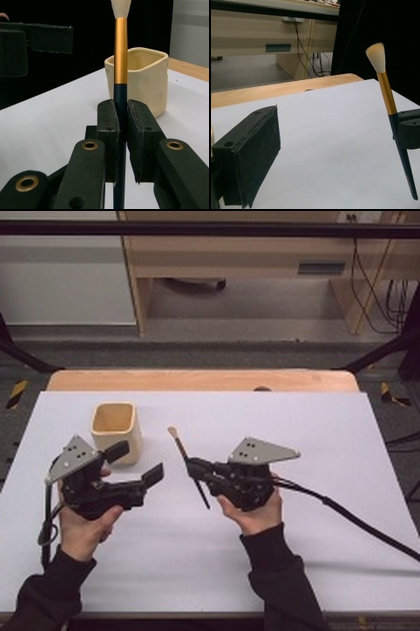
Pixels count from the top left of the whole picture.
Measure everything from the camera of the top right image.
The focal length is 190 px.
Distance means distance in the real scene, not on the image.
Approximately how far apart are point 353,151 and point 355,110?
0.461 feet

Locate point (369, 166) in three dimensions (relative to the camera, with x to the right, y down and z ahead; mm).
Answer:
(94, 107, 316)

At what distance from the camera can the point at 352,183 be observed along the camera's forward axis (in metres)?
0.284

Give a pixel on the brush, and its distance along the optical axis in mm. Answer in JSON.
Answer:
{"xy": [389, 100], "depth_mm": 136}

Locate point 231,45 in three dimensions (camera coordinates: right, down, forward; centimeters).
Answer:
(-56.7, -40.1, 134.6)

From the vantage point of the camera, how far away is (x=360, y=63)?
1.625 meters

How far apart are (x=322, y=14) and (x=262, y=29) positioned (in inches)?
17.54

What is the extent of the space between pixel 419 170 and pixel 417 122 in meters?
0.240

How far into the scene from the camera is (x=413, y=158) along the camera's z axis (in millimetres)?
346

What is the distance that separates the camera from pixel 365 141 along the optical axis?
0.371m

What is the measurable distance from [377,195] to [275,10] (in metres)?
1.101

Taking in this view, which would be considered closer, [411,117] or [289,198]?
[411,117]

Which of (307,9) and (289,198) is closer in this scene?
(289,198)

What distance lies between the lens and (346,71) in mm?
1611

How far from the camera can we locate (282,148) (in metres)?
0.328

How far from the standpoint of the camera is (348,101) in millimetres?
499

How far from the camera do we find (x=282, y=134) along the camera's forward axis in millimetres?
358

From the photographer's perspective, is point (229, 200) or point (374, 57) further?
point (374, 57)
